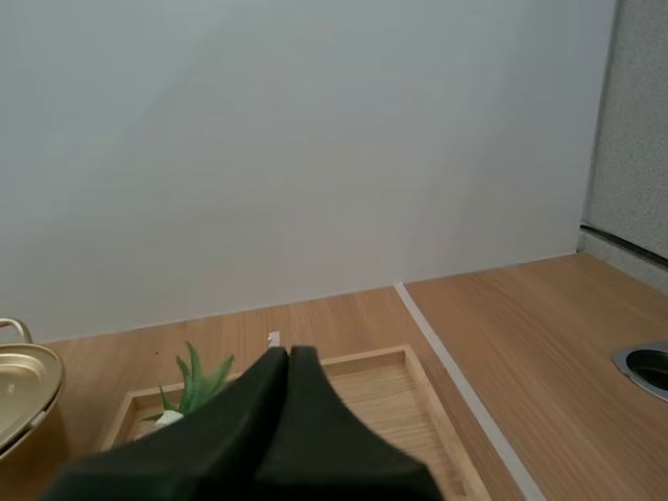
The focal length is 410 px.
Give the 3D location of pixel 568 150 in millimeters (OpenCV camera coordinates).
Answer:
(290, -130, 502)

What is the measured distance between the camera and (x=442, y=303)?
1.597 feet

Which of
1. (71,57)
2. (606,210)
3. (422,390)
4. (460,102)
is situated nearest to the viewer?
(422,390)

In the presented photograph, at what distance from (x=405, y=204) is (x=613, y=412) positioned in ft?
0.951

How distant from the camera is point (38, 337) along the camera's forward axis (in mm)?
482

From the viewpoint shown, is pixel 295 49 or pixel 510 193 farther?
pixel 510 193

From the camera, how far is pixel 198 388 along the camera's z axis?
0.998 ft

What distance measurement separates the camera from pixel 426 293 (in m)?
0.511

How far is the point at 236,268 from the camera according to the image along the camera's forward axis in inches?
19.20

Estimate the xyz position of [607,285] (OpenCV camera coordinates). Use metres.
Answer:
(0.331, 0.038, 0.488)

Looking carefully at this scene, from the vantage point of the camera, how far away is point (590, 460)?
280mm

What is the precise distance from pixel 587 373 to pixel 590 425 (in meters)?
0.064

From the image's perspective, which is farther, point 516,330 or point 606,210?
point 606,210

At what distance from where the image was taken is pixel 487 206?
51.3cm

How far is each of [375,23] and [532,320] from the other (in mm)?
354

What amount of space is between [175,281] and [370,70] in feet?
1.068

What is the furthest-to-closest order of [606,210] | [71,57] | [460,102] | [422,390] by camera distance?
[606,210], [460,102], [71,57], [422,390]

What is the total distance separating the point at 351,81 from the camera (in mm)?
426

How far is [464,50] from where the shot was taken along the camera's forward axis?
434mm

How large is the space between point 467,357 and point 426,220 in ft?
0.600

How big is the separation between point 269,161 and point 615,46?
0.407 meters

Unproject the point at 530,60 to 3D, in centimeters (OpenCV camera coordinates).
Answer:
(21.8, -21.9, 45.0)

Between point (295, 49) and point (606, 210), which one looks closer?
point (295, 49)
